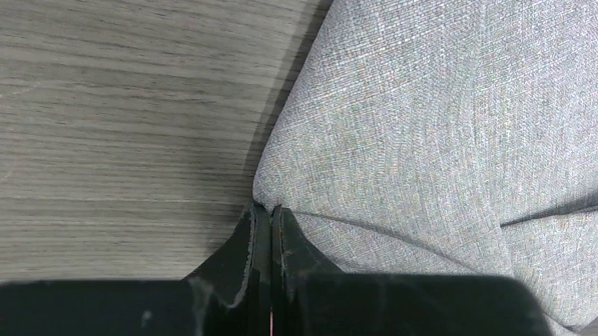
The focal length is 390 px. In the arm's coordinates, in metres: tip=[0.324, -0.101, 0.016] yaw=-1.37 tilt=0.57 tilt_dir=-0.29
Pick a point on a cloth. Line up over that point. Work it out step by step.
Cloth: pixel (432, 148)
Going straight down, the gripper lands at: (266, 209)
Error right in the picture ≈ 0.069 m
Error up in the picture ≈ 0.020 m
Picture right, in the arm's axes = (cos(yaw), sin(yaw)) = (cos(-1.37), sin(-1.37)) = (0.199, -0.980)
Picture up, in the arm's axes = (-sin(yaw), cos(yaw)) = (0.980, 0.199)
Move = error right × picture right + error up × picture up = 0.069 × (0.199, -0.980) + 0.020 × (0.980, 0.199) = (0.033, -0.064) m
New position = tip + move = (0.324, -0.101) + (0.033, -0.064) = (0.357, -0.165) m
Length of the move = √(0.033² + (-0.064)²) = 0.072 m
Already lined up (within 0.02 m)? 0.072 ≥ 0.02, so no
